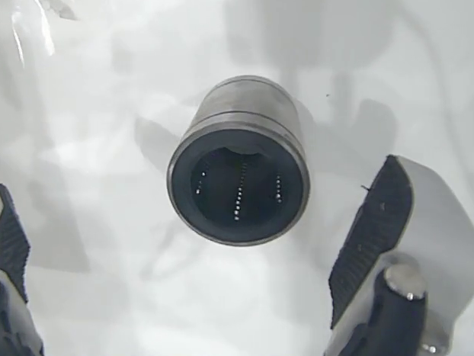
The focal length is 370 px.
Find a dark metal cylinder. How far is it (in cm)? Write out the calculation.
Location: (225, 200)
Edges: (167, 173), (303, 151)
Size in the image = √((303 − 167)² + (173 − 151)²) = 138 px
True size ≈ 4.9 cm
Distance from the camera = focal length × true size ÷ size in the image = 370 × 4.9 ÷ 138 = 13.1 cm
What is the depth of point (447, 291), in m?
0.08
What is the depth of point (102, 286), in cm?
26.9
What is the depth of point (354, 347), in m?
0.07
